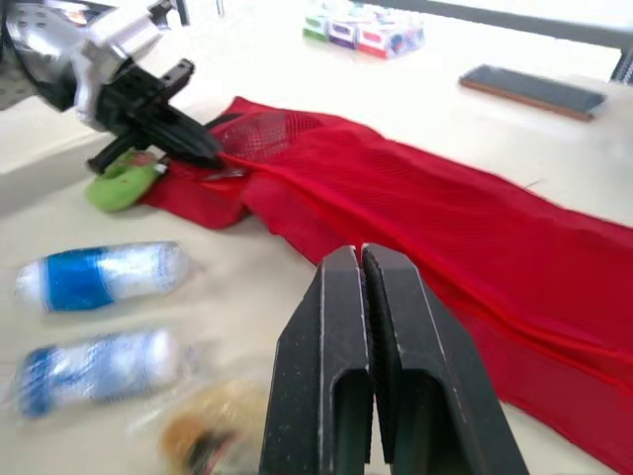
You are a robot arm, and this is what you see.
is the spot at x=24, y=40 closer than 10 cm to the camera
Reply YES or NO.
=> NO.
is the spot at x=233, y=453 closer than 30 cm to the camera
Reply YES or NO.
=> YES.
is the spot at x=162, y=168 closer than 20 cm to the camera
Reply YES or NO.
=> NO.
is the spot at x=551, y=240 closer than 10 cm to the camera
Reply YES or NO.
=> NO.
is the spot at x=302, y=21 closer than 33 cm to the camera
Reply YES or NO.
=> NO.
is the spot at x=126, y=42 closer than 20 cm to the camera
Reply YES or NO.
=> NO.
